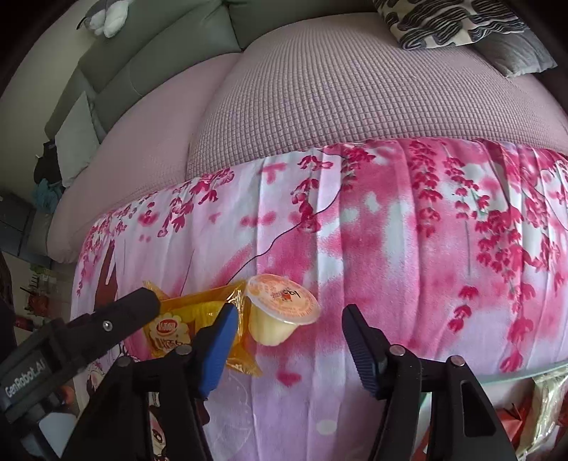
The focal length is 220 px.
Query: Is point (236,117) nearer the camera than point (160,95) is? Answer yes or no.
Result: Yes.
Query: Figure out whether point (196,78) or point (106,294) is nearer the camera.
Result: Point (106,294) is in front.
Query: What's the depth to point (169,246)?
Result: Somewhere near 8.1in.
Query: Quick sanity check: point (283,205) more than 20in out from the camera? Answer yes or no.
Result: No.
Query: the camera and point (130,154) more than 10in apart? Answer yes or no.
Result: Yes.
